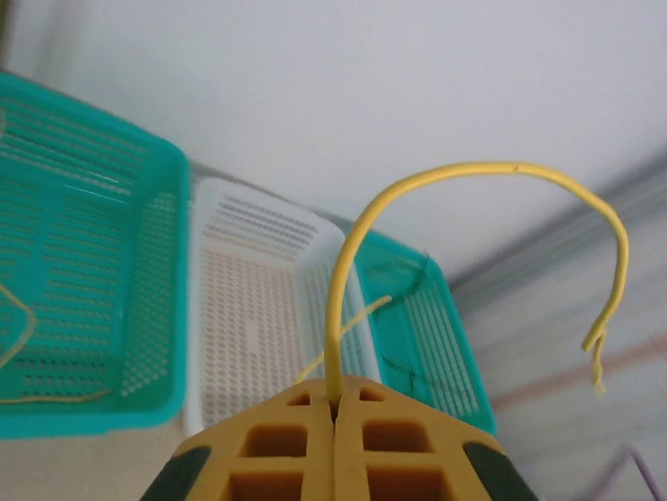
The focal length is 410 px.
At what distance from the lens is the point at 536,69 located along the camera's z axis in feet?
1.943

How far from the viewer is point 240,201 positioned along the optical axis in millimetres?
581

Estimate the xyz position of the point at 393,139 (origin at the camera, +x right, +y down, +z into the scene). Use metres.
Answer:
(0.105, -0.177, 0.666)

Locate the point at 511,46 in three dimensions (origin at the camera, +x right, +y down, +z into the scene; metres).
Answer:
(0.252, -0.279, 0.558)

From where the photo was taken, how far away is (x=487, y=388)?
92.5 centimetres

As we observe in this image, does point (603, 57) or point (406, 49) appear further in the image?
point (603, 57)

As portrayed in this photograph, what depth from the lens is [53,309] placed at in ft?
1.404

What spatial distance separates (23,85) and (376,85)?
1.404 feet

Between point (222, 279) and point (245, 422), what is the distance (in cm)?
54.0

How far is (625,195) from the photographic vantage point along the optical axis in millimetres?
811

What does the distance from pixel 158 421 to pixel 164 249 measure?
0.200 meters

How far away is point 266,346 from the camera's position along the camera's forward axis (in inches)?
22.82

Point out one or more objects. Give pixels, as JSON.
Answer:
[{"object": "yellow wire", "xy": [344, 261]}]

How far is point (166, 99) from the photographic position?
1.843 feet

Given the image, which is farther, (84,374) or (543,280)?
(543,280)

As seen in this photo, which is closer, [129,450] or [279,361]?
[129,450]

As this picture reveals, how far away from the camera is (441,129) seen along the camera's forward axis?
66.2cm

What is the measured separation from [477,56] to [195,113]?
0.408 meters
